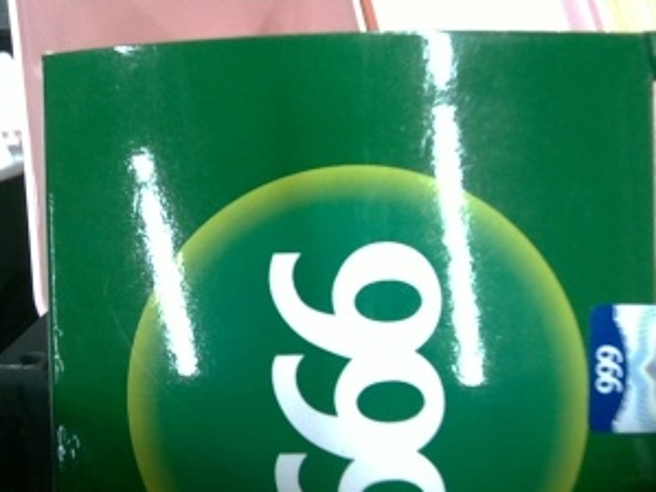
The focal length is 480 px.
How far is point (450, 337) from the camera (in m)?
0.063
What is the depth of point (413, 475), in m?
0.063
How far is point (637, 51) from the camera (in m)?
0.062
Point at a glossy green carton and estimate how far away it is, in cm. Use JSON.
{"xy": [358, 323], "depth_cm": 6.2}
